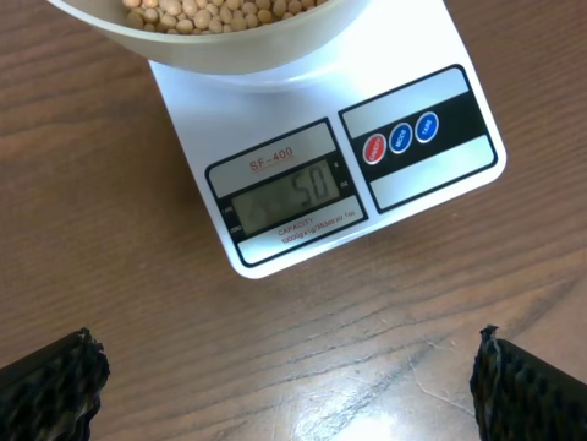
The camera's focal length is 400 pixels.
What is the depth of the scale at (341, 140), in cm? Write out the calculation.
Real size ≈ 15.0 cm
Edges: (193, 175), (472, 66)
Size in the image = √((472 - 193)² + (175 - 66)²) = 300 px
Depth = focal length × real size / size in the image = 400 × 15.0 / 300 = 20.0 cm
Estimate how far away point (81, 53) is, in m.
0.228
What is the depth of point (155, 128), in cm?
22.2
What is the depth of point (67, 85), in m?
0.226
